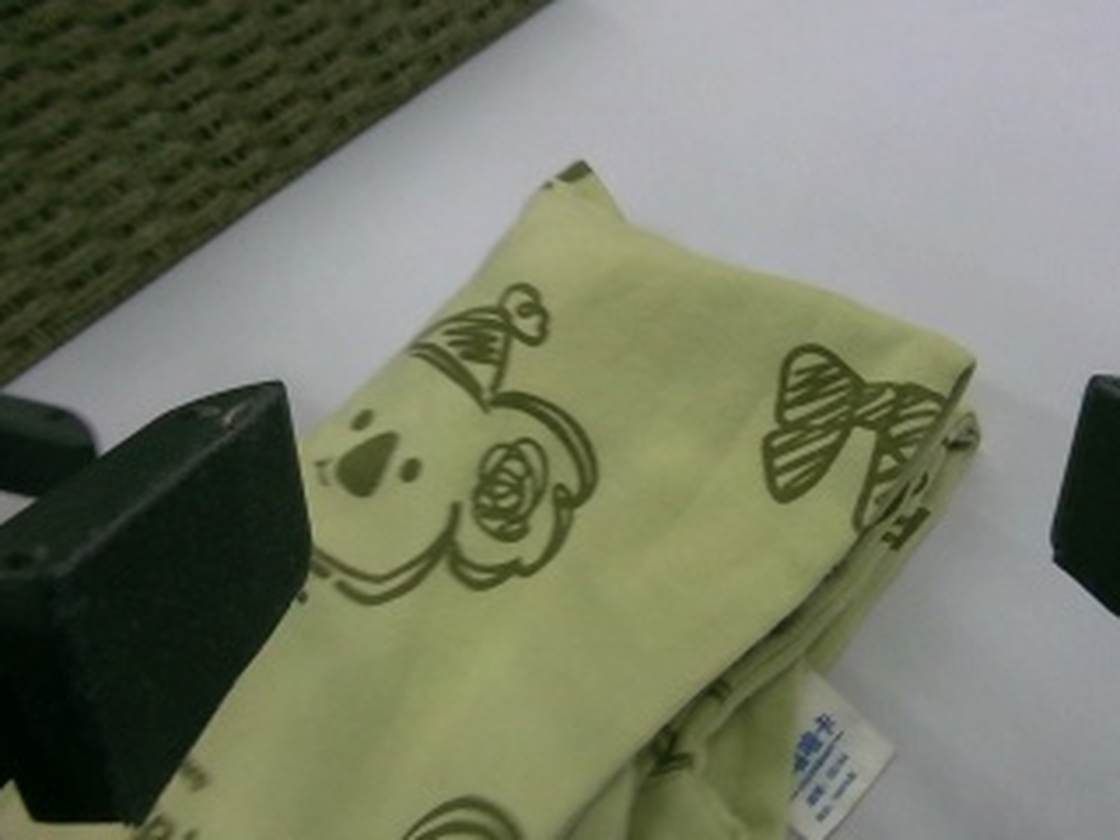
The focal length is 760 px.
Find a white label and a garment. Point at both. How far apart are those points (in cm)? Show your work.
White label: pixel (838, 768), depth: about 14.5 cm
Garment: pixel (586, 526), depth: about 15.2 cm
Offset in the image plane: about 6.7 cm
Depth offset = 15.2 - 14.5 = 0.7 cm
Total distance = sqrt(offset in the image plane^2 + depth offset^2) = sqrt(6.7^2 + 0.7^2) = 6.7 cm
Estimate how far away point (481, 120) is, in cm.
32.0
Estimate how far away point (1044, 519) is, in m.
0.165
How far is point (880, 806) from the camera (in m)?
0.140
